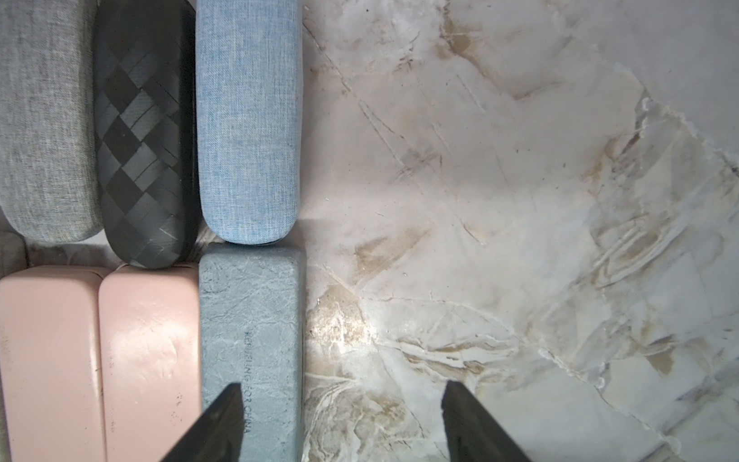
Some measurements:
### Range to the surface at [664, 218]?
About 23.2 cm from the camera.

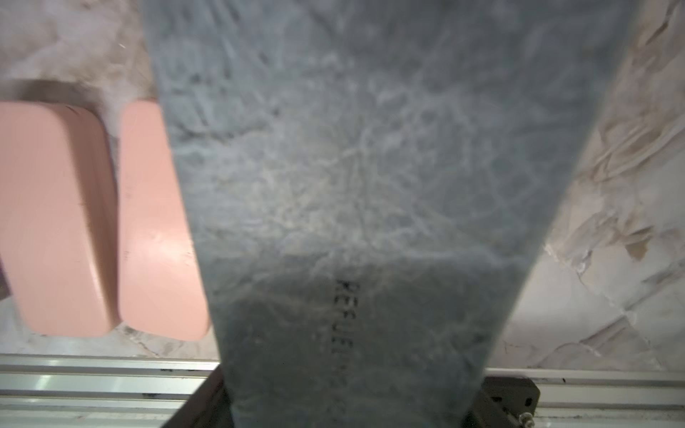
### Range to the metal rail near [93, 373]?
About 23.8 cm from the camera.

